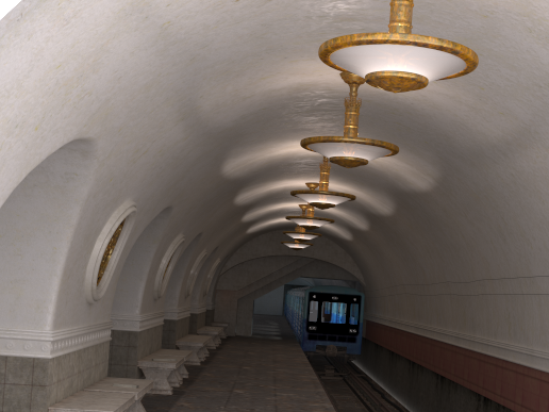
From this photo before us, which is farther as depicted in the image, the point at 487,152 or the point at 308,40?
the point at 487,152

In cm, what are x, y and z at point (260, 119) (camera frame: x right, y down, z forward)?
(-17, -104, 1159)

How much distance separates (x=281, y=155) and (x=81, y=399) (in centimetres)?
646

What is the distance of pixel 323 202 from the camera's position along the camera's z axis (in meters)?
14.3

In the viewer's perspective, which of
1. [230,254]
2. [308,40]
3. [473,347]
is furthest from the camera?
[230,254]

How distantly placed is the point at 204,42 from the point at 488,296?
871 cm

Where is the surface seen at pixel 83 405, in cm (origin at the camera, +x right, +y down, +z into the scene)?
(-187, 195, 929)

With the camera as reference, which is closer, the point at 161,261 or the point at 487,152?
the point at 487,152

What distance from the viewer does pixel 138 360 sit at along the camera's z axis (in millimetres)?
15079

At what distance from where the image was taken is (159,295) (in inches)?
647

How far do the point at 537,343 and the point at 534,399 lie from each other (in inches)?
29.4

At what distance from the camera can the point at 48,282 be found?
8993 mm

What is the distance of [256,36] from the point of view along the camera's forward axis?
25.9 ft

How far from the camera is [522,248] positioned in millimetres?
12064

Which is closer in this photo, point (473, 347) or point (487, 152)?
point (487, 152)

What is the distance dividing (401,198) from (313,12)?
9801 mm

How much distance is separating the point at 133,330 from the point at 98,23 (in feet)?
31.7

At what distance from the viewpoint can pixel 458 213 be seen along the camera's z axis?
47.2 ft

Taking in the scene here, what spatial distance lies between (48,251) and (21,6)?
4.41 m

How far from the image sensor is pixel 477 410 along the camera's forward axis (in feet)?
51.6

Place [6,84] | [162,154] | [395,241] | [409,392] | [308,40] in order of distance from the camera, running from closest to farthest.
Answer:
[6,84] → [308,40] → [162,154] → [395,241] → [409,392]

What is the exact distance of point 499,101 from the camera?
897 centimetres

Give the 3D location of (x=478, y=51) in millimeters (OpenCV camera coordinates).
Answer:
(1720, -1299, 7980)
